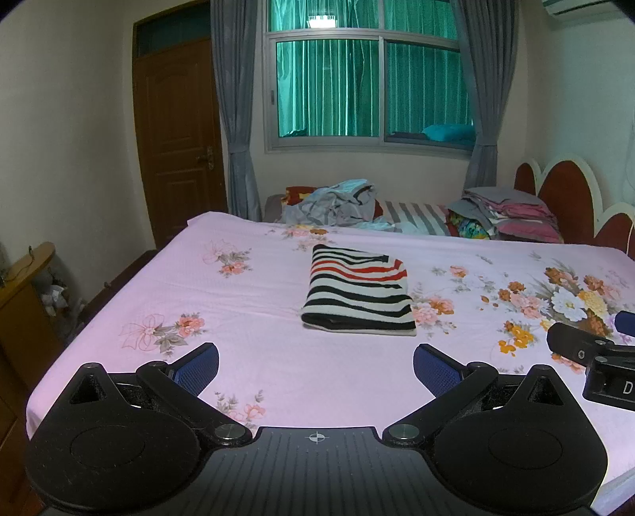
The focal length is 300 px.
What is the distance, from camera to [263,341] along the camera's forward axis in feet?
1.71

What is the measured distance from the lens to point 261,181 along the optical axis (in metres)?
2.18

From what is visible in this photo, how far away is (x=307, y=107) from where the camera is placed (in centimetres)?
198.5

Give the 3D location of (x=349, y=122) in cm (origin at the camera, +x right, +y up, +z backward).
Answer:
(19.5, 119.4, -202.5)

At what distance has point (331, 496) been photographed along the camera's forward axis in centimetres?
4.4

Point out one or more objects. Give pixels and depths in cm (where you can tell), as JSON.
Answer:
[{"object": "red scalloped headboard", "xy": [564, 199], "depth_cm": 136.2}, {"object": "brown door", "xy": [177, 135], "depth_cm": 192.3}, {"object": "pink floral bedsheet", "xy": [246, 345], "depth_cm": 50.8}, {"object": "curtained window", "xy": [369, 87]}]

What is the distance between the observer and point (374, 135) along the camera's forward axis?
2050mm

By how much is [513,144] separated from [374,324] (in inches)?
89.10

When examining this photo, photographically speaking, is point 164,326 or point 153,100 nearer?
point 164,326

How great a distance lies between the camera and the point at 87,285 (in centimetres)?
176.3

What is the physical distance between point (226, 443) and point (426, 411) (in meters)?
0.05

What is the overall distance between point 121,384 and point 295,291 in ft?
1.92

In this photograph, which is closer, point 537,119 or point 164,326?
point 164,326

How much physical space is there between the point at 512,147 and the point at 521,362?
2.19 meters

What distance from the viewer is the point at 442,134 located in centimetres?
204.5

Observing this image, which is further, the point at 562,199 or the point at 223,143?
the point at 223,143

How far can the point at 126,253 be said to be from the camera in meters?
2.20

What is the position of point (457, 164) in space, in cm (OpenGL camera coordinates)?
(104.5, 90.1, -203.5)
